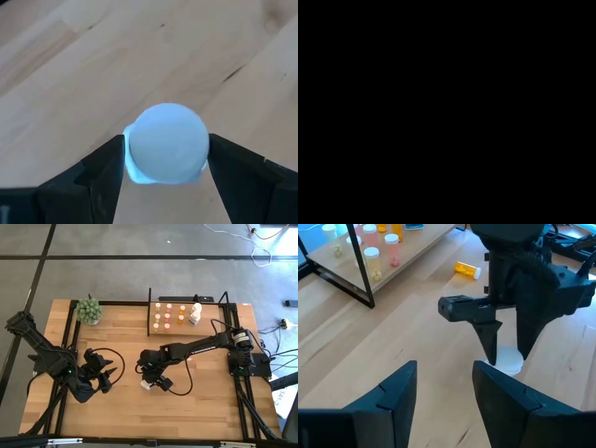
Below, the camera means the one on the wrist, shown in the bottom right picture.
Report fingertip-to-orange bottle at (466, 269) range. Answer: 433 mm
